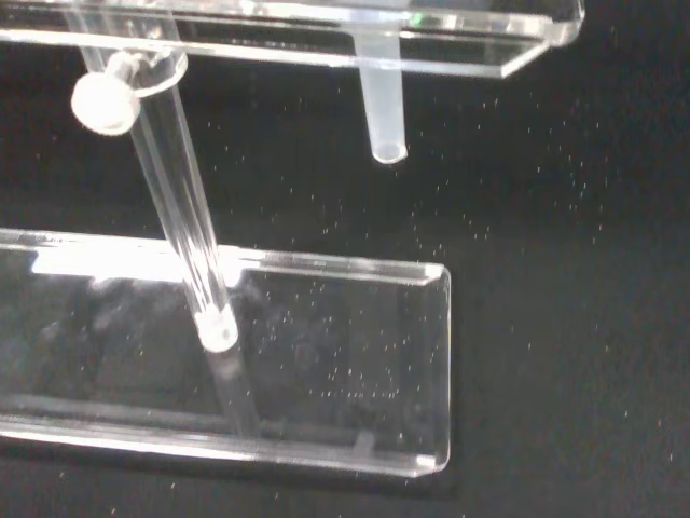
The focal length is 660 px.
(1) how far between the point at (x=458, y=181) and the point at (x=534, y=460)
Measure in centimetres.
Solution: 15.2 centimeters
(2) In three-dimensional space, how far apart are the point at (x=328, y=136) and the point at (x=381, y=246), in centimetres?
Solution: 8.4 centimeters
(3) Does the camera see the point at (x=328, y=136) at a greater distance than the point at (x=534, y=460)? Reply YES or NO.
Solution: YES
